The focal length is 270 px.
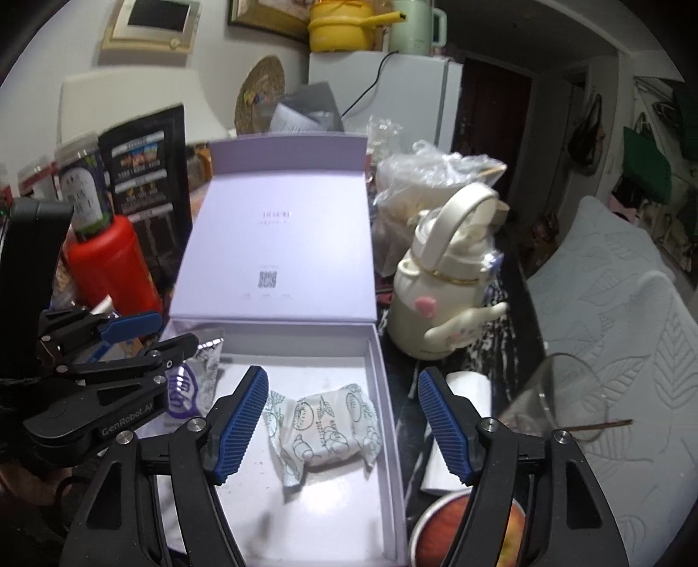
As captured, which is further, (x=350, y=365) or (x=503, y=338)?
(x=503, y=338)

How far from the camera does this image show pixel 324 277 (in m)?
0.280

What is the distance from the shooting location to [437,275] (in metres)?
0.229

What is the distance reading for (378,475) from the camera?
0.642 ft

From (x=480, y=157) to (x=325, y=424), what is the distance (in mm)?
373

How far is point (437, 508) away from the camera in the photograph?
0.449ft

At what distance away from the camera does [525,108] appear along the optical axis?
2154mm

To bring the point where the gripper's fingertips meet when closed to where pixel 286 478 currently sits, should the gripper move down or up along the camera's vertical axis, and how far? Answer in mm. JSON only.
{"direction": "down", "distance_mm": 103}

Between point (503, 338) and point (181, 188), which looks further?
point (503, 338)

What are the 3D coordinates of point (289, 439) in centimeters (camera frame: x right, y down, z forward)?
(-4.3, 11.1, 18.7)

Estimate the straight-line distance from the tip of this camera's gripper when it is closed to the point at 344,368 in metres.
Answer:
0.162

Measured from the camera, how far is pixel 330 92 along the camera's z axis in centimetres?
37.9

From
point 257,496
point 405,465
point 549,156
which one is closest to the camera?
point 257,496

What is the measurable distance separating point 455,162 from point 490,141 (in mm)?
3435

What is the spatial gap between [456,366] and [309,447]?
203 millimetres

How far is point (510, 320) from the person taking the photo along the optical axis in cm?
36.3

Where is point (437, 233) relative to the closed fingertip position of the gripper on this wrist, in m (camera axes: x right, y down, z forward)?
(0.074, -0.087, 0.073)

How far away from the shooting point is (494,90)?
2.189 metres

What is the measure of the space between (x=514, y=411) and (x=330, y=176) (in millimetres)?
349

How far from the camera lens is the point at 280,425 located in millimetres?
201

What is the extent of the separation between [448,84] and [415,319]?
2.633 feet

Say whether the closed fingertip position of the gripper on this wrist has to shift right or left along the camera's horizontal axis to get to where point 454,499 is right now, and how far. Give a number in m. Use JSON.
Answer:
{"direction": "right", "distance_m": 0.078}

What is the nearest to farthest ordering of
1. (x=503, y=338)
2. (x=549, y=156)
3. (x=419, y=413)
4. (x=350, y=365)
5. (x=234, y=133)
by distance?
1. (x=419, y=413)
2. (x=350, y=365)
3. (x=503, y=338)
4. (x=234, y=133)
5. (x=549, y=156)

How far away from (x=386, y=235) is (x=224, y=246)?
0.224m

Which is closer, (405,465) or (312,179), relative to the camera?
(405,465)

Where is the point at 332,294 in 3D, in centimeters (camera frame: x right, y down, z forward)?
(-1.1, -0.3, 27.3)

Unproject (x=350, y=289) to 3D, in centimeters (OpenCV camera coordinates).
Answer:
(0.8, -0.8, 27.6)
